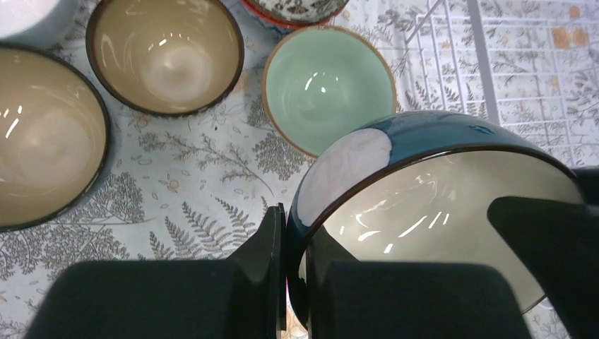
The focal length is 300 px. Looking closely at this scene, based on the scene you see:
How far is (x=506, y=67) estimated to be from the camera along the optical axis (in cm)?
39.0

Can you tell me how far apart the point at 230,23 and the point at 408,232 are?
0.208 meters

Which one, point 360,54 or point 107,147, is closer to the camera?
point 107,147

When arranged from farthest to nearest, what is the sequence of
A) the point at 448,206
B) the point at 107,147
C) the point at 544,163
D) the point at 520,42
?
1. the point at 520,42
2. the point at 107,147
3. the point at 448,206
4. the point at 544,163

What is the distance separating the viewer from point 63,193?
0.755 feet

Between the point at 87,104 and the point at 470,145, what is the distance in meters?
0.250

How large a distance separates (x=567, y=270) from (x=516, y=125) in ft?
1.174

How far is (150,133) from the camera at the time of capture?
27.5 centimetres

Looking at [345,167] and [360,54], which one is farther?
[360,54]

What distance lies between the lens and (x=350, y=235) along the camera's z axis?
0.151 metres

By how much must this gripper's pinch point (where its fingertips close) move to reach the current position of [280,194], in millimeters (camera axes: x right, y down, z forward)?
(-18, 3, 150)

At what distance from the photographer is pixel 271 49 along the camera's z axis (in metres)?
0.312

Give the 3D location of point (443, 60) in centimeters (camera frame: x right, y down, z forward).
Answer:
(17.4, -13.7, 36.6)

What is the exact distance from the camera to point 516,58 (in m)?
0.396

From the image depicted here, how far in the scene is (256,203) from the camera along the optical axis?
0.293 m

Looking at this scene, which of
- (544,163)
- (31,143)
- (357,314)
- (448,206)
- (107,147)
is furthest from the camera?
(31,143)

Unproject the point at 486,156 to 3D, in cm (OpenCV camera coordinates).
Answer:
(7.6, -0.7, 12.3)

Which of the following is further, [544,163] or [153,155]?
[153,155]

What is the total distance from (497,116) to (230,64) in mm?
331

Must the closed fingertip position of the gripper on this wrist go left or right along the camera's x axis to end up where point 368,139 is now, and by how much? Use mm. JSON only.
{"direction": "right", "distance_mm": 25}

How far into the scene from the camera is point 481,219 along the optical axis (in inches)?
5.58

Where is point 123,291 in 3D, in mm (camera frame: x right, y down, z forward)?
(-19, 13, 32)

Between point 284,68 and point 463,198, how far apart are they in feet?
0.604

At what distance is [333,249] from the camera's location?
3.54 inches

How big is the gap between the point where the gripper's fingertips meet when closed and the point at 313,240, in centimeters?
5.3

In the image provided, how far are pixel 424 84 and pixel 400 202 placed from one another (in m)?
0.254

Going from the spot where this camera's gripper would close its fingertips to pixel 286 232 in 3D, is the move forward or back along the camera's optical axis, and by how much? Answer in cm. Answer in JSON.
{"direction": "back", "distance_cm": 3.7}
